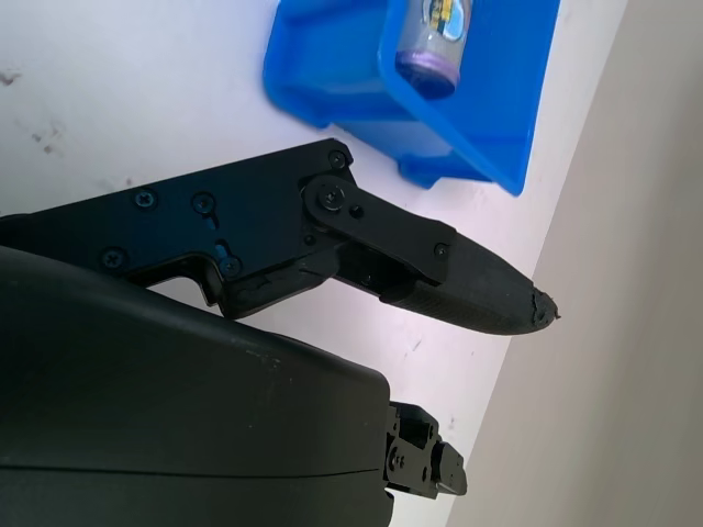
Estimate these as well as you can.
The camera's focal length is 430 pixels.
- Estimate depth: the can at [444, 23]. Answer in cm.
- 22 centimeters.
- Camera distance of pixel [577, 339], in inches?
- 20 inches.
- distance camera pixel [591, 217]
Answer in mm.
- 553 millimeters.
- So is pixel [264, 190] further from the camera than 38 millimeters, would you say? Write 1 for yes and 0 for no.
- 1
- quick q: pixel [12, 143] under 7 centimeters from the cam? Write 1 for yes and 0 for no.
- 0
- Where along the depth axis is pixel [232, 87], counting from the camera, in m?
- 0.19 meters.
